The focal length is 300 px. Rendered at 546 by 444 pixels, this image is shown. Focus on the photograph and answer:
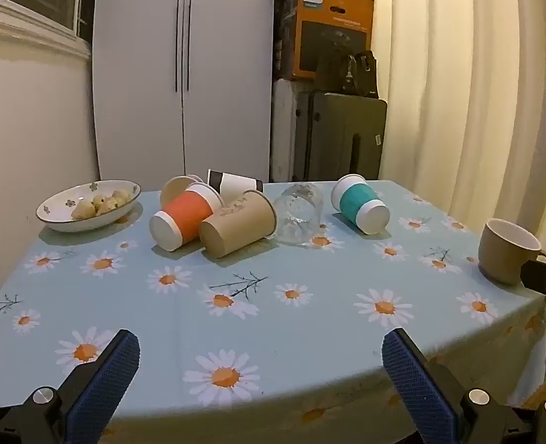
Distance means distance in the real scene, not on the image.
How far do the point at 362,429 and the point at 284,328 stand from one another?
0.549 feet

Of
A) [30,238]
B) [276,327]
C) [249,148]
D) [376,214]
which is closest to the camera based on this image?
[276,327]

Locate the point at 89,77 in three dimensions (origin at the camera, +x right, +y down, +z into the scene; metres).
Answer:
(-1.019, -0.847, 1.354)

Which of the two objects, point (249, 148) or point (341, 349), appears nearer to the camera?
point (341, 349)

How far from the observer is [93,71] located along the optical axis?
130.6 cm

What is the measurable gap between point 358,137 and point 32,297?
4.474 ft

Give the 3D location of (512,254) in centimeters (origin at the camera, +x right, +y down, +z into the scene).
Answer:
(32.5, 3.5, 31.7)

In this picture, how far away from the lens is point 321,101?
127.7 cm

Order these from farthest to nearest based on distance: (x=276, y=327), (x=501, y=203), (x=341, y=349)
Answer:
(x=501, y=203) > (x=276, y=327) > (x=341, y=349)

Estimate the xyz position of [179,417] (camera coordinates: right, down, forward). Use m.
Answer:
(-0.068, 0.143, 0.183)

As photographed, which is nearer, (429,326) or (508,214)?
(429,326)

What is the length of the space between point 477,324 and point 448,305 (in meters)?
0.045

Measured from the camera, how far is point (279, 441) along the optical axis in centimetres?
23.5

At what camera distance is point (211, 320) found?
279 millimetres

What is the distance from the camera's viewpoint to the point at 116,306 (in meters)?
0.284

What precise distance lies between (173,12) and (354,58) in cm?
98.4

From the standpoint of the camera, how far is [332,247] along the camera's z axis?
42.5 cm

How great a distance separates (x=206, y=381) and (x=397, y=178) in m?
1.387

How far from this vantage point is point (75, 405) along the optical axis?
5.7 centimetres

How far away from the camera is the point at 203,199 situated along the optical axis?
1.350 feet

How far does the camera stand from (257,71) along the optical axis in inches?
62.33

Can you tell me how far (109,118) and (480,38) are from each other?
178.1cm

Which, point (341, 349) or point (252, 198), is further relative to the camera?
point (252, 198)
